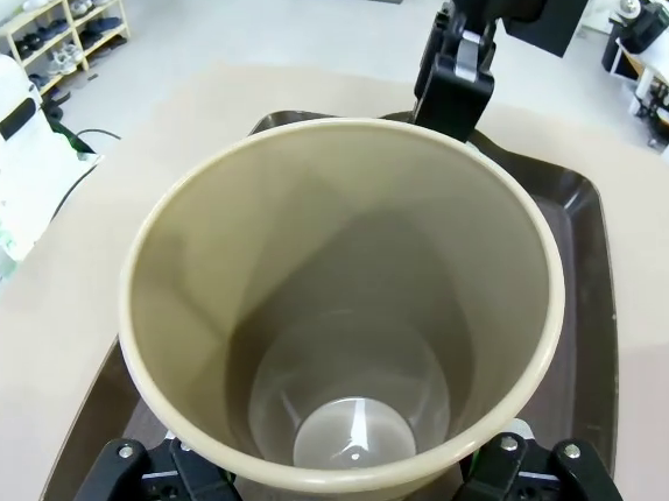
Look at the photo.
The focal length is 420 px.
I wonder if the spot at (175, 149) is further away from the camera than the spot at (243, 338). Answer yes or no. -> Yes
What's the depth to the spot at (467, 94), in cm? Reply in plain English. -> From the lens, the spot at (467, 94) is about 19.3 cm away.
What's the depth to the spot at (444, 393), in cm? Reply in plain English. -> The depth at the spot at (444, 393) is 14.1 cm.
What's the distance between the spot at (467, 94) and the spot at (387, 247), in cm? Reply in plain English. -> The Euclidean distance from the spot at (467, 94) to the spot at (387, 247) measures 11.0 cm.
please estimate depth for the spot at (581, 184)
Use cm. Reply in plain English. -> From where the picture was taken, the spot at (581, 184) is about 30.1 cm away.
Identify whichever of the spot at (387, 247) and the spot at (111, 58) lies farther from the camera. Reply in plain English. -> Of the spot at (387, 247) and the spot at (111, 58), the one farther from the camera is the spot at (111, 58).
